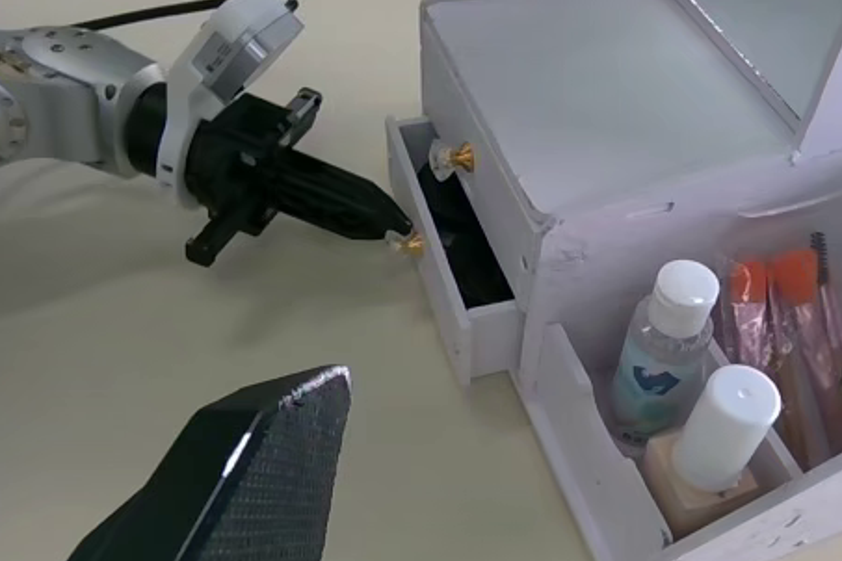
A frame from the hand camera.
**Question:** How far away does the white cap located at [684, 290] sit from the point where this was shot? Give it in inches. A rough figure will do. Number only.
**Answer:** 11

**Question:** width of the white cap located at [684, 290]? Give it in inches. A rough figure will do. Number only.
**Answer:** 1

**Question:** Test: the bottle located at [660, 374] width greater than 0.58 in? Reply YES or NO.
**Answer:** YES

